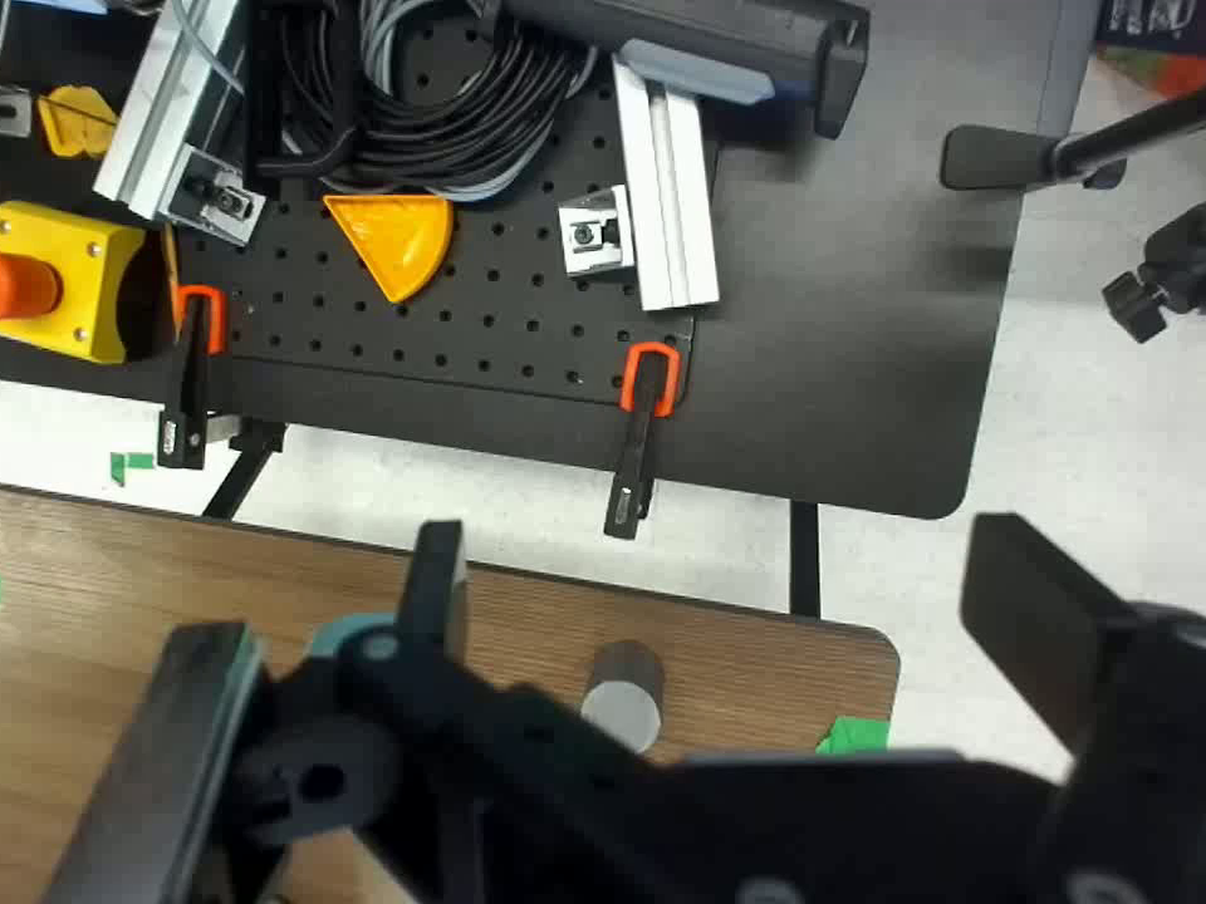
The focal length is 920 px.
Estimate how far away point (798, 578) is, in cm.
101.0
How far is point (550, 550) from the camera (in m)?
1.272
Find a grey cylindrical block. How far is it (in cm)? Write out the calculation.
Position in the image: (623, 704)
Edge pixels: (588, 683), (663, 704)
Size in the image = sqrt((663 - 588)^2 + (704 - 683)^2) = 78 px
True size: about 4.2 cm
Distance = focal length * true size / size in the image = 920 * 4.2 / 78 = 49.5 cm
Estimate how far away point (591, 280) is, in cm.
51.8
